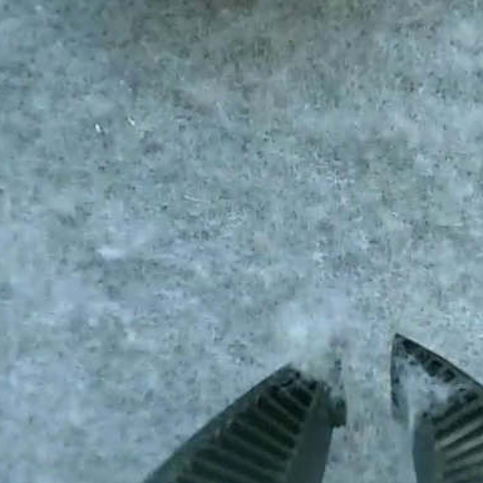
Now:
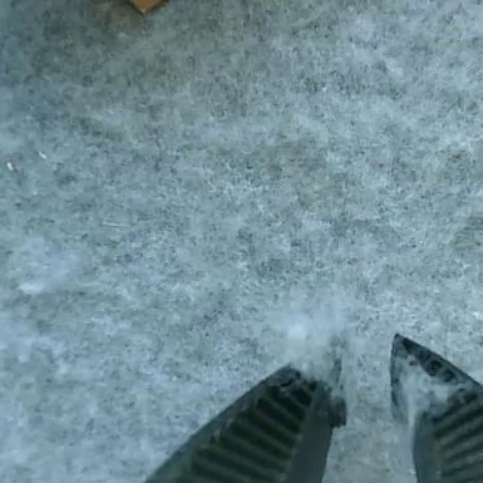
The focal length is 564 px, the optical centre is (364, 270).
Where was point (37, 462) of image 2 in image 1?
[92, 426]
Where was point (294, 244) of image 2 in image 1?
[372, 241]
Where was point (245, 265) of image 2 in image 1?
[321, 256]
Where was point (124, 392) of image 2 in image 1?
[186, 367]
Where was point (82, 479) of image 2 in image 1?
[134, 449]
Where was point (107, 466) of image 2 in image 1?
[161, 439]
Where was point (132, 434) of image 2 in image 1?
[189, 410]
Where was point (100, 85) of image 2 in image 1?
[197, 59]
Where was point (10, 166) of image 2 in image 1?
[98, 128]
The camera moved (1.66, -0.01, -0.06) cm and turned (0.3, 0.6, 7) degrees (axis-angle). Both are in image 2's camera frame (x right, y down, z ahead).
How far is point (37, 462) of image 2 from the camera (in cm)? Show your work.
Match in image 1: (92, 426)
Lens distortion: small
Without the rotation = (92, 426) rotated by (-0.3, -0.6, -7) degrees = (106, 463)
Shift in x = 106 − 37 = 69 px
Pixels from centre = 106 − 364 = -258 px
Depth = (focal length × move right − pixels from centre × move ahead) ÷ shift = (564 × 1.66 − (-258) × (-0.06)) ÷ 69 = (936.24 − 15.48) ÷ 69 = 920.76 ÷ 69 = 13.3 cm
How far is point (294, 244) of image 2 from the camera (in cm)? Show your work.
Match in image 1: (372, 241)
Lens distortion: small
Without the rotation = (372, 241) rotated by (-0.3, -0.6, -7) degrees = (363, 244)
Shift in x = 363 − 294 = 69 px
Pixels from centre = 363 − 364 = -1 px
Depth = (focal length × move right − pixels from centre × move ahead) ÷ shift = (564 × 1.66 − (-1) × (-0.06)) ÷ 69 = (936.24 − 0.06) ÷ 69 = 936.18 ÷ 69 = 13.6 cm
